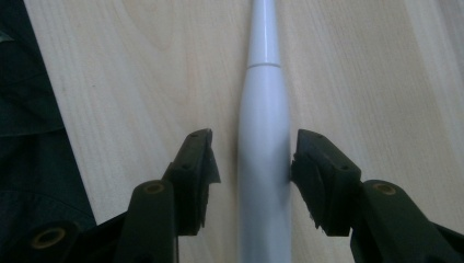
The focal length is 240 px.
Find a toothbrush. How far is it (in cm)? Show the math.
Location: (265, 227)
Edges: (238, 131), (287, 131)
Apparent size = 287 - 238 = 49 px
Actual size ≈ 1.9 cm
Distance = focal length × actual size / apparent size = 240 × 1.9 / 49 = 9.3 cm
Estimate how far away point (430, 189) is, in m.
0.13
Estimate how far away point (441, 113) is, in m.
0.13
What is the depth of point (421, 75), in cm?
12.6
